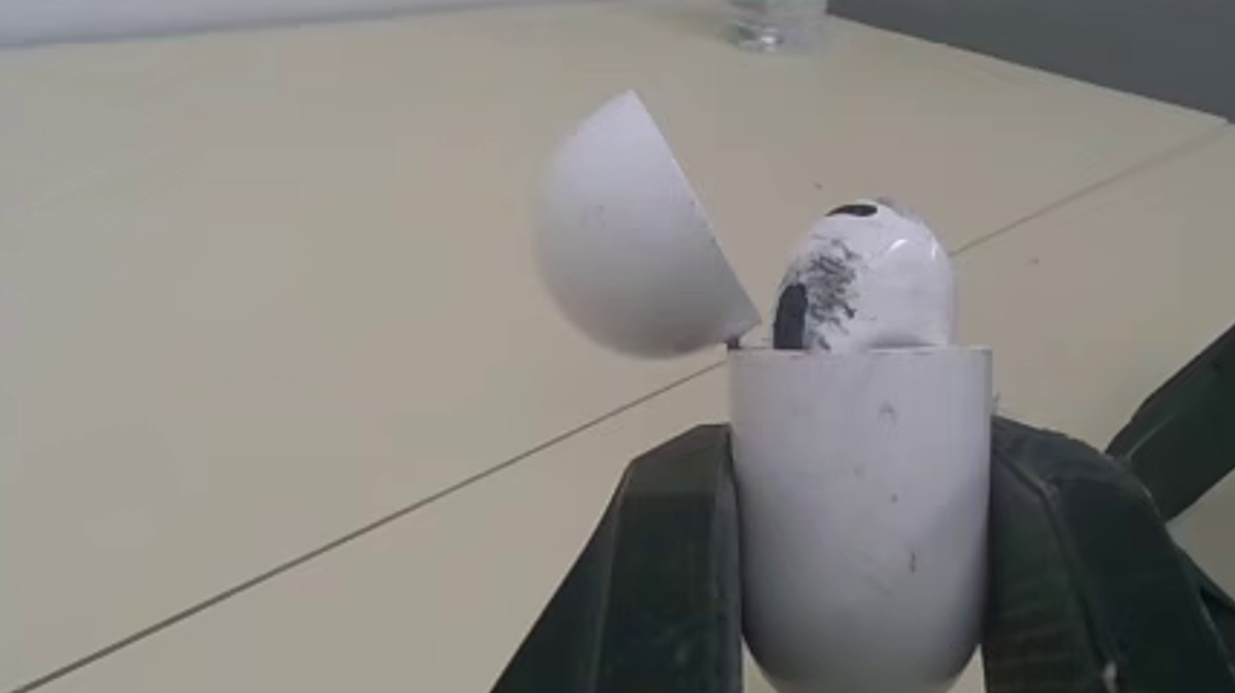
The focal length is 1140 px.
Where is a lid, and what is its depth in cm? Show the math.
Pixel: (630, 258)
Opposite edges: (567, 140), (681, 354)
Size in pixels = √((681 - 567)² + (354 - 140)²) = 242 px
True size ≈ 2.1 cm
Distance from the camera = focal length × true size / size in pixels = 1140 × 2.1 / 242 = 9.9 cm
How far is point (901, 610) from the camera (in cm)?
8.0
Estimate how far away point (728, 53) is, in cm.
68.7
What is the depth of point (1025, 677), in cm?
7.3
